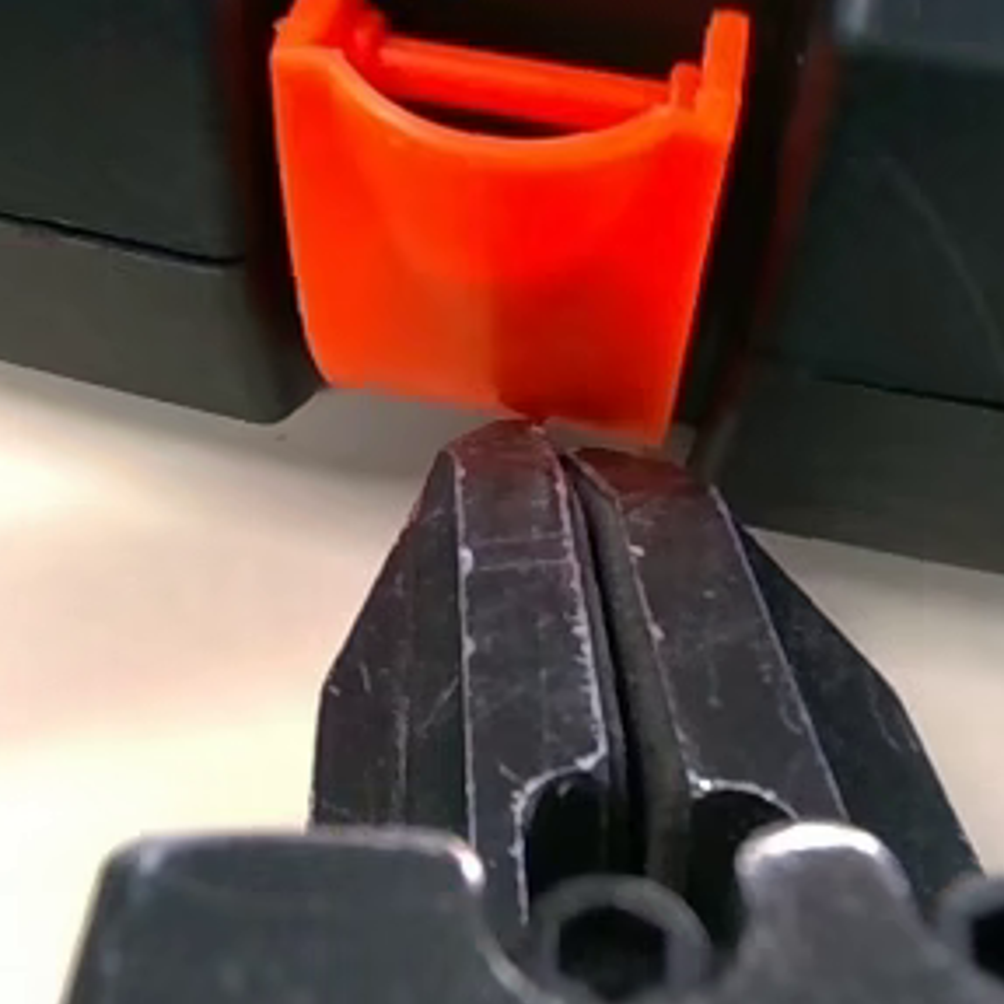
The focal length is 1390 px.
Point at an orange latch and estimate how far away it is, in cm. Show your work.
Pixel: (502, 250)
Endpoints: (281, 160), (709, 229)
Apparent span = sqrt((709 - 281)^2 + (229 - 160)^2) = 434 px
Physical span: about 2.5 cm
Depth = focal length * physical span / apparent span = 1390 * 2.5 / 434 = 8.0 cm
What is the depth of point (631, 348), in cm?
8.4
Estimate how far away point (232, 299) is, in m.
0.103
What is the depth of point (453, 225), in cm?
7.8
